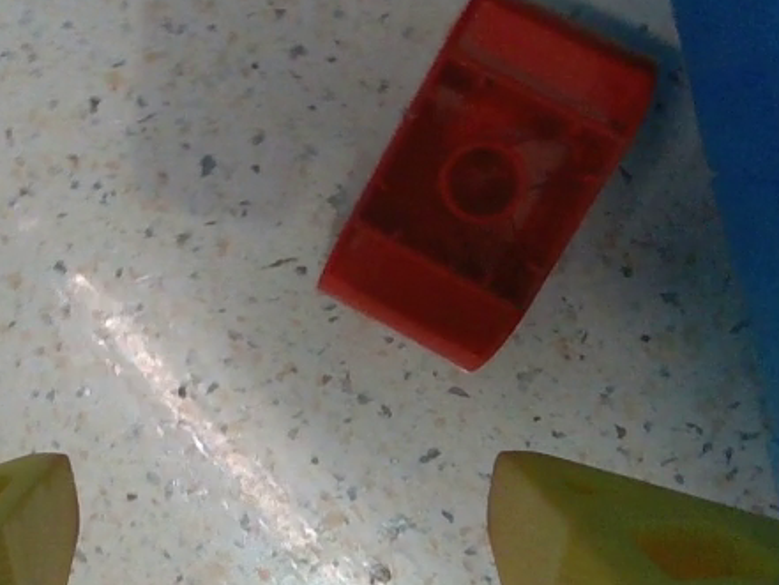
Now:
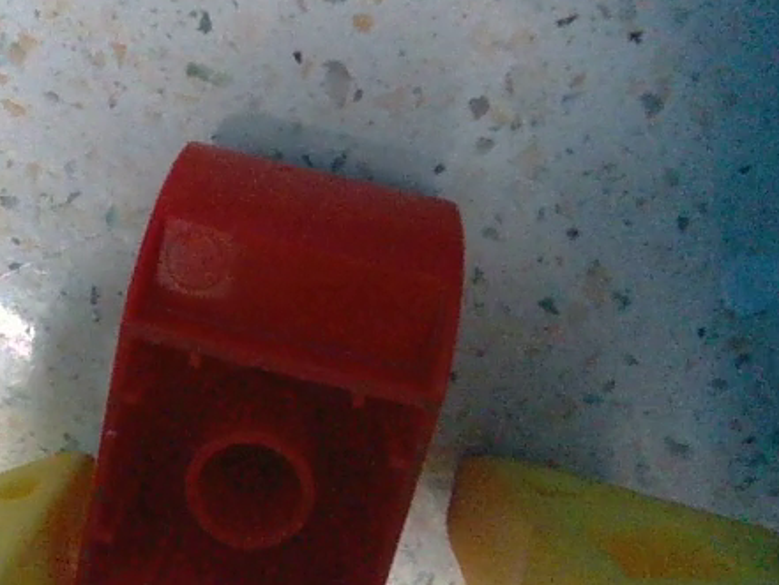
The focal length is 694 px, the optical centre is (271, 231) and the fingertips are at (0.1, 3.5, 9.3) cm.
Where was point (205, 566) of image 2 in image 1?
[432, 242]
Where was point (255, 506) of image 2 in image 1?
[480, 200]
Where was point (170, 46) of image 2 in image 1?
out of view
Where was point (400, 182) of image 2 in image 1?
[613, 32]
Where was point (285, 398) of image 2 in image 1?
[523, 127]
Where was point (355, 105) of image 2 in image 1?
out of view
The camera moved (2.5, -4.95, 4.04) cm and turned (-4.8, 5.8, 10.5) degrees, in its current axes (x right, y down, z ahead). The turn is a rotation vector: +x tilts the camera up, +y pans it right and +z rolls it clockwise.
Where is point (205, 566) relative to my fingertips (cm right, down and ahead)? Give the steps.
In image 1: (432, 242)
Lens distortion: small
With the camera's turn undone = (432, 242) rotated by (4.8, -5.8, -10.5) degrees = (354, 162)
Disparity in y = 162 − 566 = -404 px
Pixels from centre = 162 − 231 = -69 px
Depth = (focal length × move down − pixels from centre × move ahead) ÷ disparity = (694 × (-4.95) − (-69) × 4.04) ÷ (-404) = (-3435.3 − (-278.76)) ÷ (-404) = -3156.54 ÷ (-404) = 7.8 cm
Right of the camera = (x − centre x) × depth ÷ focal length = (205 − 271) × 7.8 ÷ 694 = -0.7 cm
Down from the camera = (y − centre y) × depth ÷ focal length = (566 − 231) × 7.8 ÷ 694 = 3.8 cm
Offset = (right, down, depth) − fingertips = (-0.7, 3.8, 7.8) − (0.1, 3.5, 9.3) = (-0.8, 0.3, -1.5) cm
Would the fingertips close on that exact spot? yes
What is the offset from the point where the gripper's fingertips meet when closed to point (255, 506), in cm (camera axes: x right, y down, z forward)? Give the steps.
In image 1: (480, 200)
Lens distortion: small
With the camera's turn undone = (480, 200) rotated by (4.8, -5.8, -10.5) degrees = (393, 112)
Disparity in y = 112 − 506 = -394 px
Pixels from centre = 112 − 231 = -119 px
Depth = (focal length × move down − pixels from centre × move ahead) ÷ disparity = (694 × (-4.95) − (-119) × 4.04) ÷ (-394) = (-3435.3 − (-480.76)) ÷ (-394) = -2954.54 ÷ (-394) = 7.5 cm
Right of the camera = (x − centre x) × depth ÷ focal length = (255 − 271) × 7.5 ÷ 694 = -0.2 cm
Down from the camera = (y − centre y) × depth ÷ focal length = (506 − 231) × 7.5 ÷ 694 = 3.0 cm
Offset = (right, down, depth) − fingertips = (-0.2, 3.0, 7.5) − (0.1, 3.5, 9.3) = (-0.3, -0.5, -1.8) cm
Would the fingertips close on that exact spot? maybe
